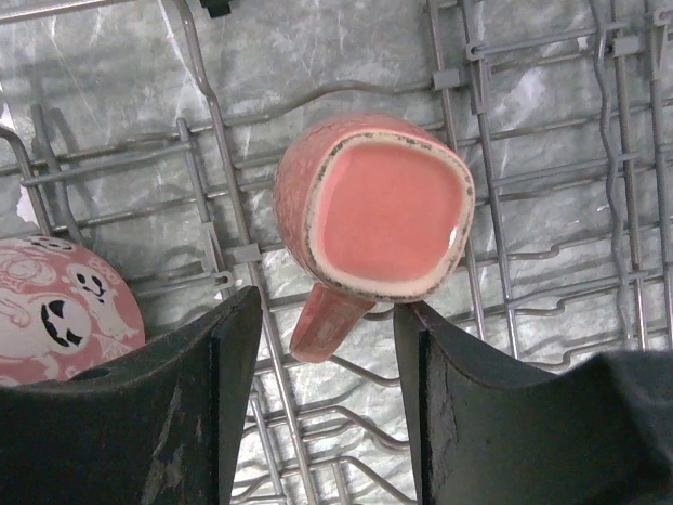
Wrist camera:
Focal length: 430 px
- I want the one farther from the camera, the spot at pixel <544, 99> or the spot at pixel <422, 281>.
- Comparing the spot at pixel <544, 99> with the spot at pixel <422, 281>, the object at greater depth is the spot at pixel <544, 99>.
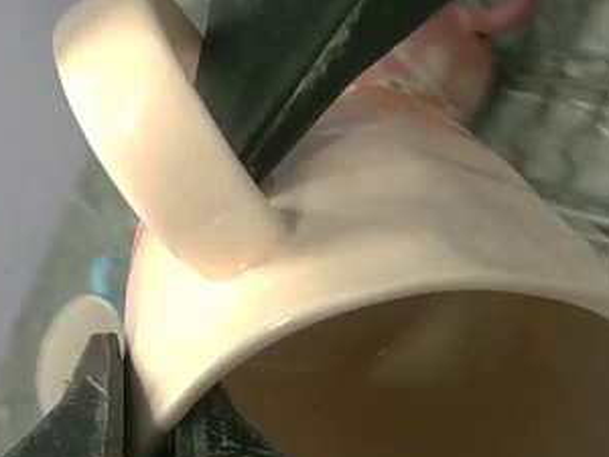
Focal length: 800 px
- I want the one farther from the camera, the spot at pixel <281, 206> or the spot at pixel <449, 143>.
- Comparing the spot at pixel <281, 206> with the spot at pixel <449, 143>, the object at greater depth is the spot at pixel <449, 143>.
